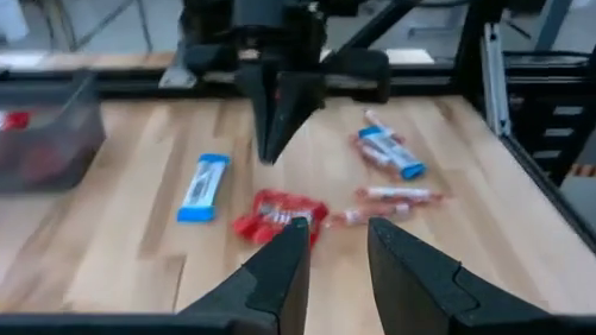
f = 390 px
Distance of pixel (427, 310) from the lens?
6.6 centimeters
how far is it pixel (223, 210) to pixel (136, 204)
8.7 centimeters
Depth of pixel (386, 271) from the viewer?
8.7 centimeters
Say which is more distant from the camera: pixel (121, 271) or pixel (136, 204).
pixel (136, 204)
Report the depth value at pixel (380, 151).
44.0 centimeters
depth of pixel (223, 210)
37.8 centimeters
Guess how far pixel (325, 229) is from the lens.
36.0 centimeters
